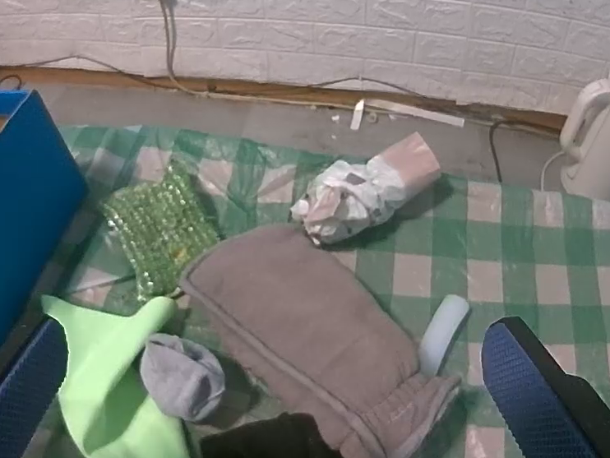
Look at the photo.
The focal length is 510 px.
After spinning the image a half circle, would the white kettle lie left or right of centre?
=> left
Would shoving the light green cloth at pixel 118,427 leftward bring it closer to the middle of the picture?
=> no
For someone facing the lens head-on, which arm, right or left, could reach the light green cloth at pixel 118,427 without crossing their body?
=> right
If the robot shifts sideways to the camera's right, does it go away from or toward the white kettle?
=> toward
